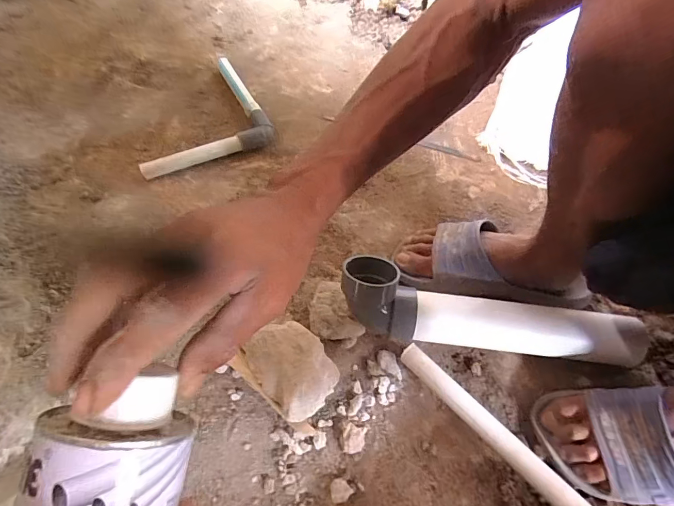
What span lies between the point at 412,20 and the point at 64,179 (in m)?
0.798

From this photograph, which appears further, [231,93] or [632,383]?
[231,93]

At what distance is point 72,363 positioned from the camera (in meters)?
0.168

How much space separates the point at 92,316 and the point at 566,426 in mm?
470

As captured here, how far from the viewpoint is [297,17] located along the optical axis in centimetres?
92.8

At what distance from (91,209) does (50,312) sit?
0.186 meters

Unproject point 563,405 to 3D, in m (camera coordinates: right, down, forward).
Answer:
(0.257, 0.173, 0.440)

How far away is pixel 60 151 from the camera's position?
0.676 metres

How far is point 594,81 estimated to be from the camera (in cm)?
21.1

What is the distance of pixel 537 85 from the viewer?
2.099ft

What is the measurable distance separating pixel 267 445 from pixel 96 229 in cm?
41.4

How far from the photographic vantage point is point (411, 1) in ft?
2.925

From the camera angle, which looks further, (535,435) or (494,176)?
(494,176)

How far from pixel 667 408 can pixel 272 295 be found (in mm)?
416

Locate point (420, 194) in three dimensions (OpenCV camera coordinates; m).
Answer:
(0.145, -0.101, 0.671)

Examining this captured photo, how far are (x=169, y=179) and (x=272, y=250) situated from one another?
520 mm

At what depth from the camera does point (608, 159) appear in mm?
250

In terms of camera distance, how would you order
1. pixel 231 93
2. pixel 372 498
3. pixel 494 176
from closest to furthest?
pixel 372 498 → pixel 494 176 → pixel 231 93

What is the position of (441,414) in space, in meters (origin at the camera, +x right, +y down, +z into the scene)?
(0.126, 0.195, 0.466)

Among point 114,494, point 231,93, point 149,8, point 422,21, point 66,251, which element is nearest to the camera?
point 114,494

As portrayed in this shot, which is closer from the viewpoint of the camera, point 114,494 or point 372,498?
point 114,494

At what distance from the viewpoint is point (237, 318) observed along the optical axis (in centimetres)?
20.8

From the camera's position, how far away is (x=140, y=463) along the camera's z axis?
15.7 centimetres
